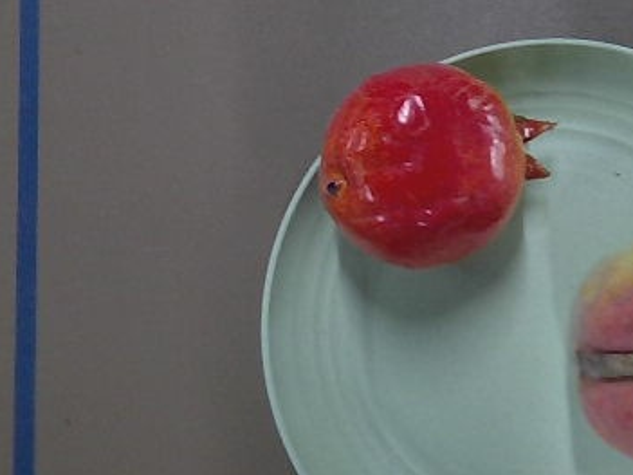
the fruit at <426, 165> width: 7.5 cm
